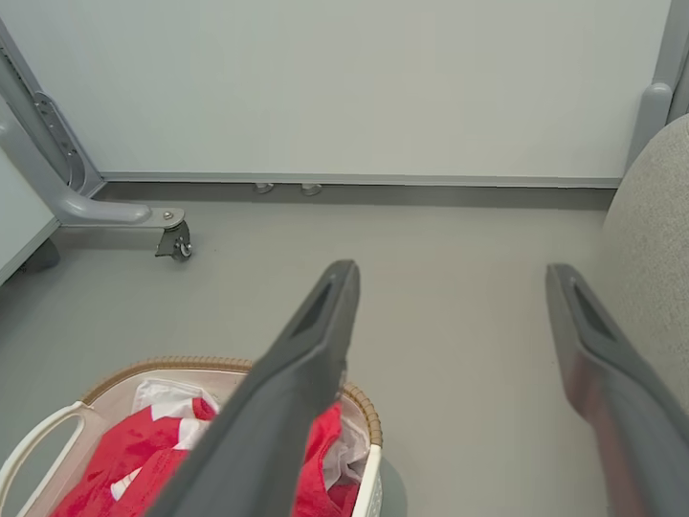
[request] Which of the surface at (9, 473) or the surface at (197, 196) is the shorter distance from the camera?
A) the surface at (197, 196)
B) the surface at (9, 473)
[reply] B)
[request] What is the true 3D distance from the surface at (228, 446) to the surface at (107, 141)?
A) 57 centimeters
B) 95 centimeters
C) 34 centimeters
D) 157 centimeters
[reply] B)
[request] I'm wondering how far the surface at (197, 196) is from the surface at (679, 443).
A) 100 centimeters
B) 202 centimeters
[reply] A)
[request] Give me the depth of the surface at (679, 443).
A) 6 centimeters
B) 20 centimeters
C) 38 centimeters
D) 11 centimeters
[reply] A)
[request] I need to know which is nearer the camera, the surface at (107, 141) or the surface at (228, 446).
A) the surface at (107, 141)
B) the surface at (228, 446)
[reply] B)
